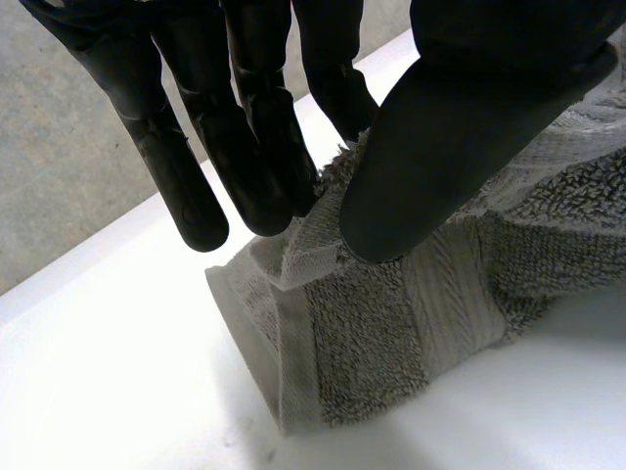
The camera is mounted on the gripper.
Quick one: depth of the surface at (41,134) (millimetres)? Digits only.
578
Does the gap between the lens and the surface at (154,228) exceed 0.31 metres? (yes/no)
yes
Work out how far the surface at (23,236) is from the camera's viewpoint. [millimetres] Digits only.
604
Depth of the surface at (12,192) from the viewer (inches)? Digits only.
22.9
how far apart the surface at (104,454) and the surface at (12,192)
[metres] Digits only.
0.529
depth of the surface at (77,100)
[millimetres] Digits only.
588
